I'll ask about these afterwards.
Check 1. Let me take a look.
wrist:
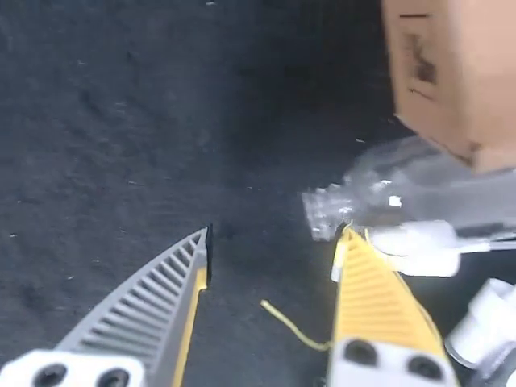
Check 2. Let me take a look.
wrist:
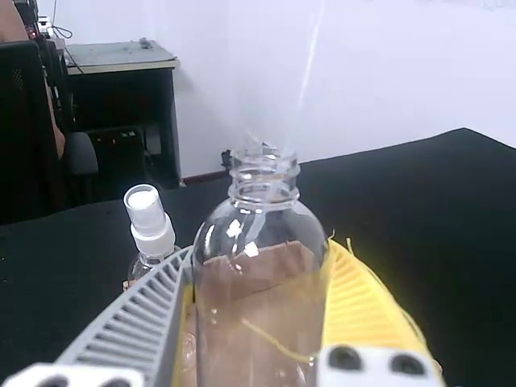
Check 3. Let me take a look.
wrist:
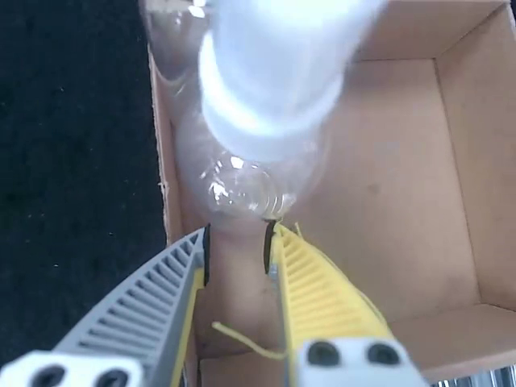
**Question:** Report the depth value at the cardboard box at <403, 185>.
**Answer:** 20.0 cm

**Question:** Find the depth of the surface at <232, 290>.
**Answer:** 17.9 cm

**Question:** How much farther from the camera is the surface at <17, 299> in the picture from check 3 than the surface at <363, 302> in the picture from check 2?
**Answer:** 6.8 cm

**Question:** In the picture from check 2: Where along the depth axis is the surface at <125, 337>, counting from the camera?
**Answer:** 8.4 cm

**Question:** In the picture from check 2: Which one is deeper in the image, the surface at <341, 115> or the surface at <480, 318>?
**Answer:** the surface at <341, 115>

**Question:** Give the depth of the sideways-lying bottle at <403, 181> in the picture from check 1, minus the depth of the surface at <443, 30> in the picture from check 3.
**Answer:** -3.6 cm

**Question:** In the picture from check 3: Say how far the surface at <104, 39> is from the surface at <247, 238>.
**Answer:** 12.7 cm

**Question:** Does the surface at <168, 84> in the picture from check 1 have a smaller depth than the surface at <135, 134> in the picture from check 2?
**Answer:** yep

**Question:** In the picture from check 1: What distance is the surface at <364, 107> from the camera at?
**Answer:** 14.3 cm

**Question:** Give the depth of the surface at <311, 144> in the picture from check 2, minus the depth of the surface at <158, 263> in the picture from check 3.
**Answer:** 106.6 cm

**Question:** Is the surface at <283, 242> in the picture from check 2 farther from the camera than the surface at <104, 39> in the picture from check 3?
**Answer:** nope

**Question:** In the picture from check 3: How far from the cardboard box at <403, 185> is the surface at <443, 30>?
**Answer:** 8.0 cm

